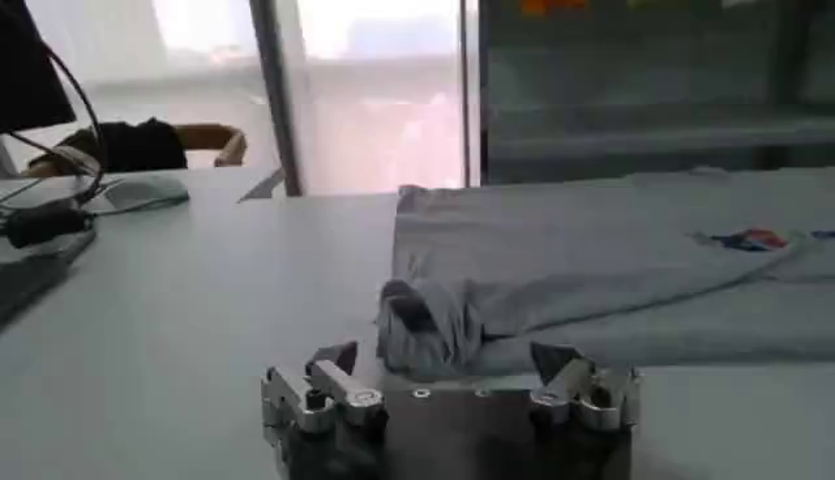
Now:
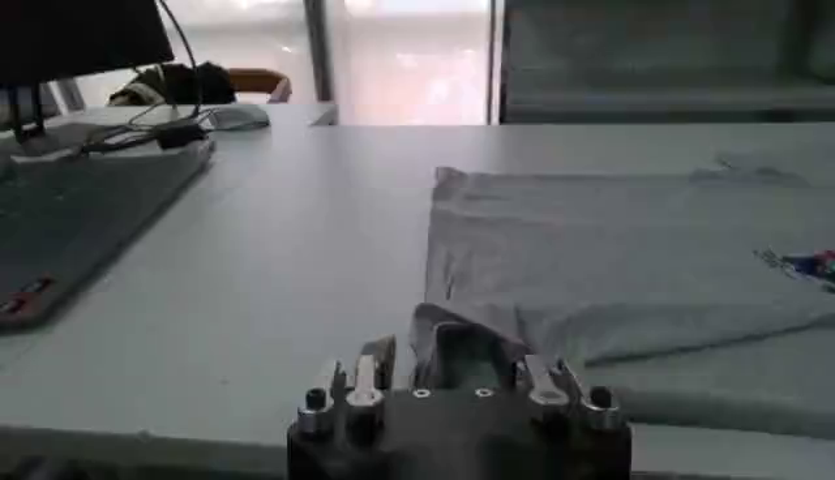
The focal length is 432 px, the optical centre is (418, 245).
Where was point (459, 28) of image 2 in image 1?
[429, 71]
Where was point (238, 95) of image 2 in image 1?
[187, 153]
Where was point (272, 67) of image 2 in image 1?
[226, 120]
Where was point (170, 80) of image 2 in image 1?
[109, 139]
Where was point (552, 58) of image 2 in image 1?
[532, 99]
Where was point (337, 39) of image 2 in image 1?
[298, 90]
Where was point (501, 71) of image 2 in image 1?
[480, 115]
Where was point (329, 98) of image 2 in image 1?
[292, 152]
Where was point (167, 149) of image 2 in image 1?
[23, 247]
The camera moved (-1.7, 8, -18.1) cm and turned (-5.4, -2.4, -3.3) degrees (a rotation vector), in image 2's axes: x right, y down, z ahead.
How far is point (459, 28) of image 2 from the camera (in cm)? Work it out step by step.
Same point in image 1: (429, 71)
Lens distortion: small
Without the rotation = (429, 71) rotated by (5.4, 2.4, 3.3) degrees = (460, 23)
Disparity in y = 23 - 28 = -5 px, too small to triangulate
Estimated depth ≈ 163.8 cm
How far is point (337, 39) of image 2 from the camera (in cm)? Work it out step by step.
Same point in image 1: (298, 90)
Lens distortion: small
Without the rotation = (298, 90) rotated by (5.4, 2.4, 3.3) degrees = (323, 38)
Disparity in x = 323 - 337 = -14 px
Pixels from centre = 323 - 418 = -95 px
Depth = (focal length × move right - pixels from centre × move ahead) / disparity = (432 × (-1.7) - (-95) × (-18.1)) / (-14) = (-734.4 - 1719.5) / (-14) = -2453.9 / (-14) = 175.3 cm
